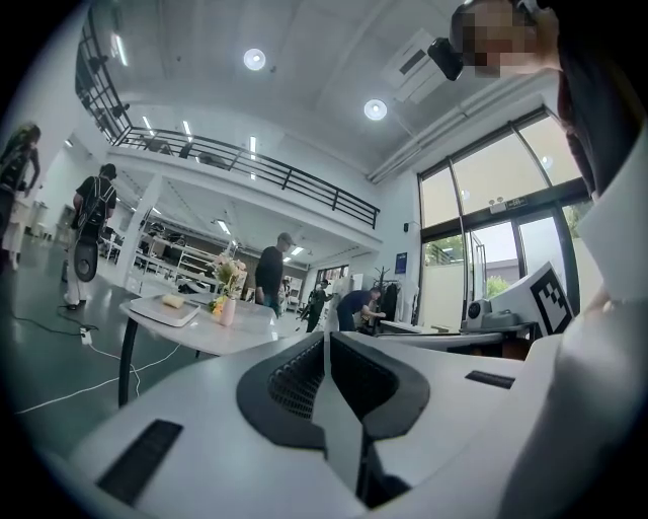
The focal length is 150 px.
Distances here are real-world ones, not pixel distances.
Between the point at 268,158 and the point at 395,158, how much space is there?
320.2cm

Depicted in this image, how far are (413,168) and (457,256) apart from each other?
2554 millimetres

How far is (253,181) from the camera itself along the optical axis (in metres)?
2.615

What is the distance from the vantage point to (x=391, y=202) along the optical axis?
3.790 metres

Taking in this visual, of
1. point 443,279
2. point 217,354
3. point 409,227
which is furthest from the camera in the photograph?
point 409,227

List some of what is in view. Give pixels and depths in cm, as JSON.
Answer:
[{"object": "flowers", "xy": [228, 271], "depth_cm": 62.4}]

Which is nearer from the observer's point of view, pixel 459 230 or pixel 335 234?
pixel 459 230

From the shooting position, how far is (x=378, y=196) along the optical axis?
14.490 feet

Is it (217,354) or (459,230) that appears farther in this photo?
(459,230)

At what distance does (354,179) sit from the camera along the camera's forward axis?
13.809ft

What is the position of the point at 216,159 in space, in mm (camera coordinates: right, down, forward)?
(-2502, -2250, 2682)

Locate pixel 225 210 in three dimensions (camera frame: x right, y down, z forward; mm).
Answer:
(-2705, -1291, 3578)

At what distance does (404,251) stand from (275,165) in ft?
11.616

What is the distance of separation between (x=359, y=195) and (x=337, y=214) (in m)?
1.445

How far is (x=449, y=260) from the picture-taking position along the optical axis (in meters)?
2.348

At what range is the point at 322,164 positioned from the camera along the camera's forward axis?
388.6 cm

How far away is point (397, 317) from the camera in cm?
233.2

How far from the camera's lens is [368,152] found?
419.3 centimetres
